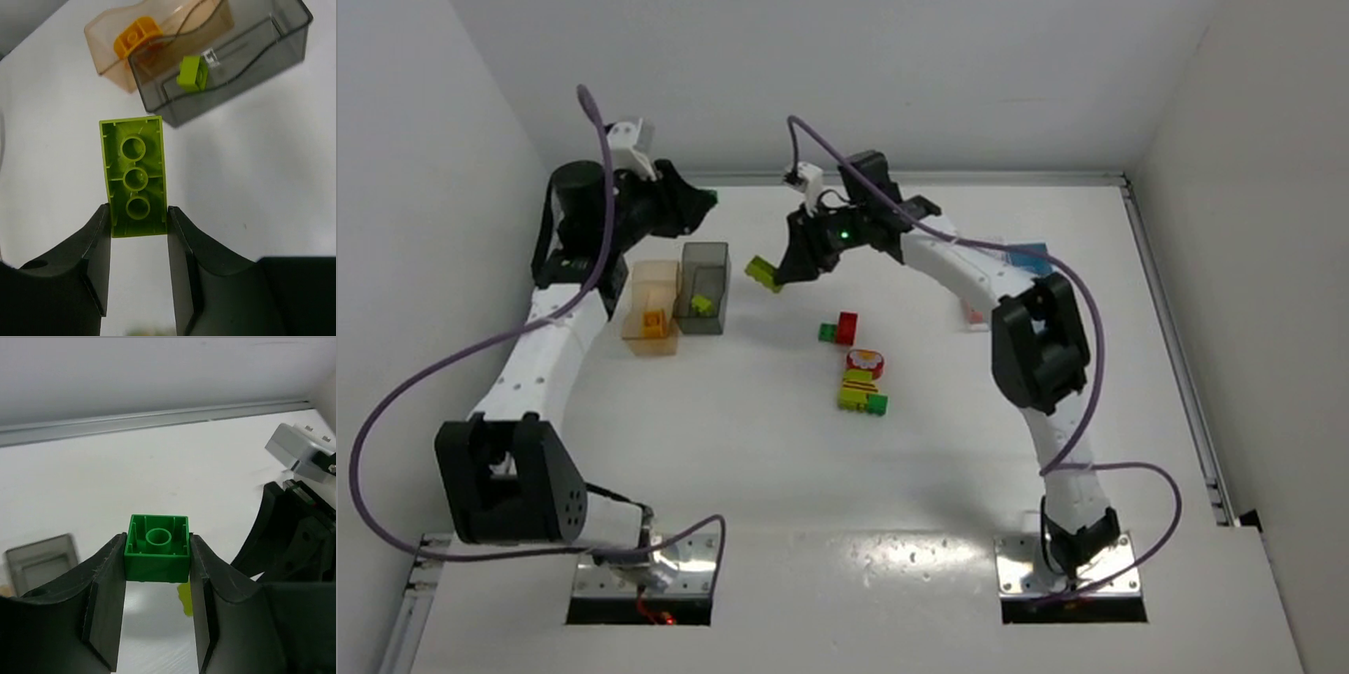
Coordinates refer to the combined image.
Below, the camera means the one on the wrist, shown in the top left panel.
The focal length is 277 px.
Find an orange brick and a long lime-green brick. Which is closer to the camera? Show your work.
Orange brick: pixel (135, 35), depth: about 33.2 cm
Long lime-green brick: pixel (135, 178), depth: about 14.8 cm
Depths: 14.8 < 33.2
Closer: long lime-green brick
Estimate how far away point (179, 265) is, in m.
0.10
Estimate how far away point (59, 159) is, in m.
0.42
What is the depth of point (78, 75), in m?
0.43
